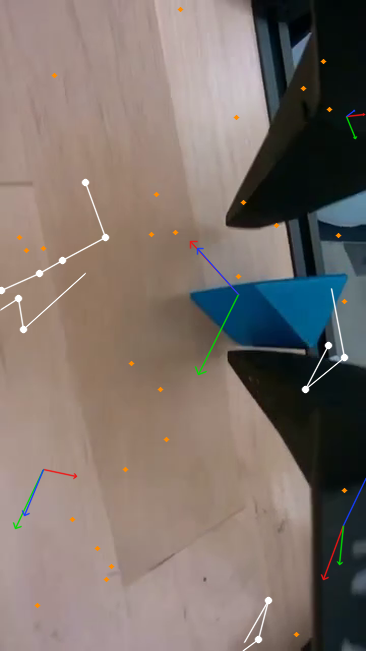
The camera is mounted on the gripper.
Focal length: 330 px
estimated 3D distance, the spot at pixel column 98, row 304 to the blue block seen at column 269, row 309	4.6 centimeters.
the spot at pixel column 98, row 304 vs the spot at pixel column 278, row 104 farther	The spot at pixel column 278, row 104.
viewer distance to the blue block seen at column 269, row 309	9.0 centimeters.
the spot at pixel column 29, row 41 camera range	7.9 centimeters.
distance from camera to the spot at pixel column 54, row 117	8.2 centimeters.
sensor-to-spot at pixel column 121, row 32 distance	9.2 centimeters.
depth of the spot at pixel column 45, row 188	8.1 centimeters.
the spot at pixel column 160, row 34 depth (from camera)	9.9 centimeters.
